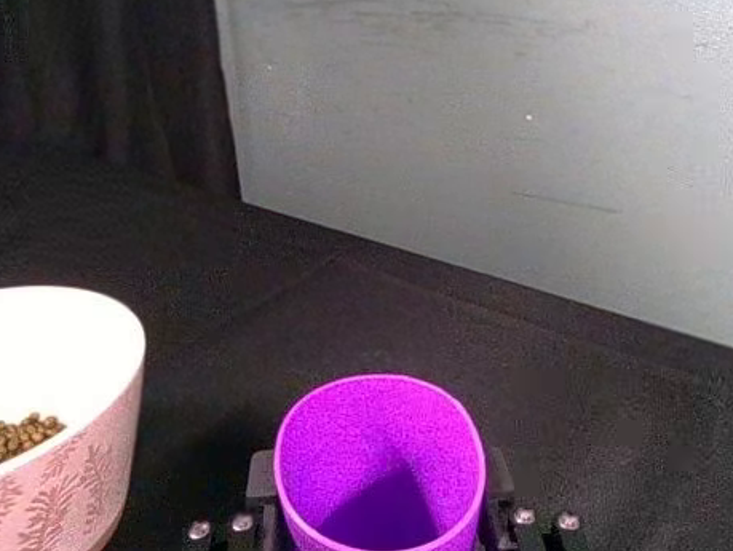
1. Report the depth value at pixel (554, 184). Tell me briefly.
From where the picture was taken, pixel (554, 184) is about 0.694 m away.
2. Looking at this photo, is pixel (110, 210) farther from the camera than pixel (251, 134)?
No
3. Find the distance between pixel (598, 470) and the camera. Tell me briefly.
Looking through the camera, pixel (598, 470) is about 0.282 m away.
4. quick check: pixel (203, 436) or pixel (425, 64) closer to cam? Tell me briefly.
Weighing pixel (203, 436) against pixel (425, 64) for camera distance, the nearer is pixel (203, 436).
5. Range to pixel (248, 251)? Tell me briefly.
The distance from the camera to pixel (248, 251) is 0.481 m.
